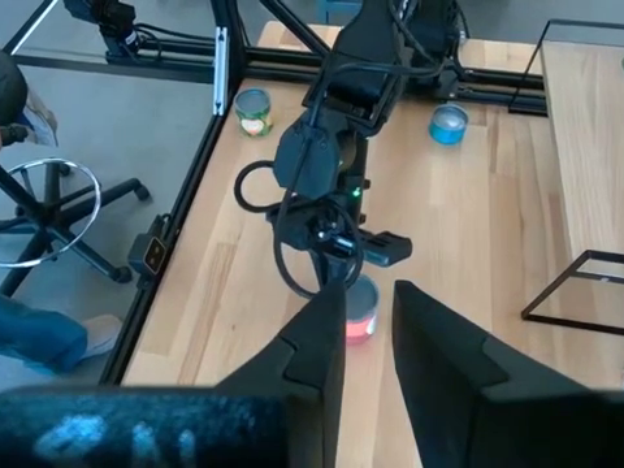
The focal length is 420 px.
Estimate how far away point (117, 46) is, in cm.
83.1
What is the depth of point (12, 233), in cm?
148.7
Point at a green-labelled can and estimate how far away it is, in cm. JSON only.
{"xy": [252, 104], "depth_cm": 72.1}
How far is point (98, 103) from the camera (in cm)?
196.5
